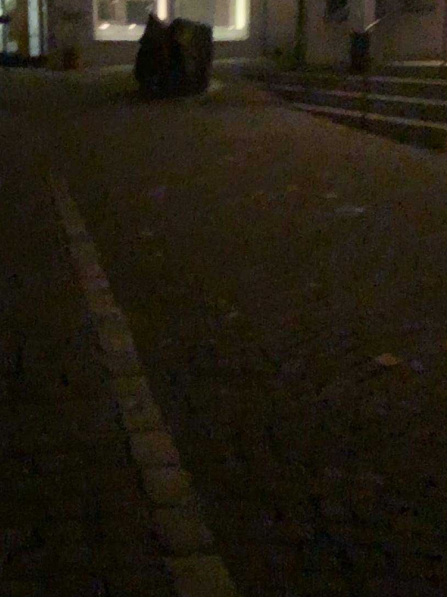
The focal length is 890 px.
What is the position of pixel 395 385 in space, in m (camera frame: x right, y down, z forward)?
(0.61, 0.31, 3.23)

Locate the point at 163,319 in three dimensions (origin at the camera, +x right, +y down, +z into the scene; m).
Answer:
(-0.26, 0.09, 3.80)

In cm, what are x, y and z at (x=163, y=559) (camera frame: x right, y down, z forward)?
(-15, 63, 221)

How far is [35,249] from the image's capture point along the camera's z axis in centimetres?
466

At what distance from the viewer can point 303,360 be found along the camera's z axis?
135 inches

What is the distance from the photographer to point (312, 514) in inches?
95.9

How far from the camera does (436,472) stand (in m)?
2.66

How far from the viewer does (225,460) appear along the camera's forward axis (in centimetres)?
269

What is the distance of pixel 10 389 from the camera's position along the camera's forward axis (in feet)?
10.0

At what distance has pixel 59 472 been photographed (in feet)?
8.37

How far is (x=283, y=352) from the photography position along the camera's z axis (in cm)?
349

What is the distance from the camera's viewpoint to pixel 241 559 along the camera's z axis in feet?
7.31
